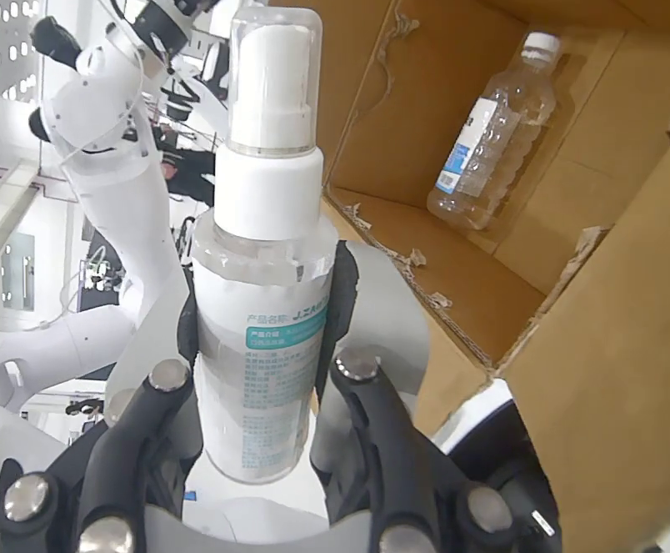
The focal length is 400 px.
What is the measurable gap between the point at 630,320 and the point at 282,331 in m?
0.129

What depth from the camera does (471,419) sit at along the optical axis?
0.760 metres

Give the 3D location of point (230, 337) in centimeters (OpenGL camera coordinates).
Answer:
(-2.8, -1.6, -10.2)

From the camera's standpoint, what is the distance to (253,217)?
3.69 inches

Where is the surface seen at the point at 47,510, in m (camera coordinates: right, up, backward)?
(-0.048, -0.039, -0.058)

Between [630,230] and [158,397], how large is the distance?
0.173 meters

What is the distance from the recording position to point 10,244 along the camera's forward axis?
19.320 ft

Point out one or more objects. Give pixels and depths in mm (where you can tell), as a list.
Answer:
- clear water bottle (495, 137)
- white spray bottle (262, 268): 95 mm

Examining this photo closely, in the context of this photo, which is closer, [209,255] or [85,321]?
[209,255]

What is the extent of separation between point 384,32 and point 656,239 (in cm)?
33.9

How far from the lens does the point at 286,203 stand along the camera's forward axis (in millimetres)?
94

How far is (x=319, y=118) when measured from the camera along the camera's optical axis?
1.370 feet

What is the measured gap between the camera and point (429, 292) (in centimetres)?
30.5

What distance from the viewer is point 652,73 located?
1.073 ft

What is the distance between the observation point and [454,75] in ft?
1.464

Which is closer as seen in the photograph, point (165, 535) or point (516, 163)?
point (165, 535)

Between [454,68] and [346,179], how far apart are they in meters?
0.162

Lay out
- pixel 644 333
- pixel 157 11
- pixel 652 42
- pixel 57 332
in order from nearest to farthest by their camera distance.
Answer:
pixel 644 333 → pixel 652 42 → pixel 157 11 → pixel 57 332
